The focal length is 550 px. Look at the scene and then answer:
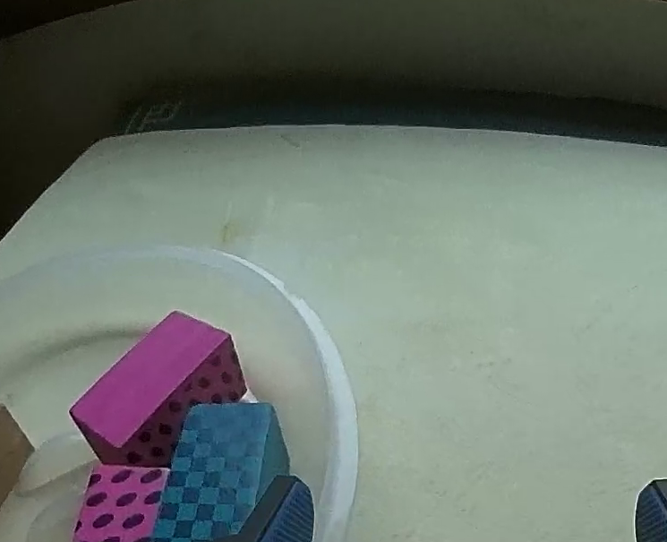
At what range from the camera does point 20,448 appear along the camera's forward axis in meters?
0.187

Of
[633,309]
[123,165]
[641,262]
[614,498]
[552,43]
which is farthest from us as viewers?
[552,43]

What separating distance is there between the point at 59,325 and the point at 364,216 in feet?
0.577

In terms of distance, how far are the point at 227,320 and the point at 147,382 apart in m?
0.071

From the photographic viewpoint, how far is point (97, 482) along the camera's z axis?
151 millimetres

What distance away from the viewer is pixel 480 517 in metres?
0.158

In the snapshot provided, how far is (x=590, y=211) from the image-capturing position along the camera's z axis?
1.002ft

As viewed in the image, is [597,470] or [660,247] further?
[660,247]

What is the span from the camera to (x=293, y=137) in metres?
0.411

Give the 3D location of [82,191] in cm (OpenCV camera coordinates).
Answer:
(-19.0, -6.2, 38.3)

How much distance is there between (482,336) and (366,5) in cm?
36.8

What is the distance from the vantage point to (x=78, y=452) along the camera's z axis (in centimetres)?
19.4

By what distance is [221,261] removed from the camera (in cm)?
24.1

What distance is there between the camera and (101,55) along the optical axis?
20.51 inches

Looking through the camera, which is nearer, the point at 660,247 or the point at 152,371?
the point at 152,371

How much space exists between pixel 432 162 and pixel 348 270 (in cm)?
13.0

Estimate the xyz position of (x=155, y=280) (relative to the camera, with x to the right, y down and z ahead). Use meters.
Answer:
(-0.087, 0.003, 0.260)
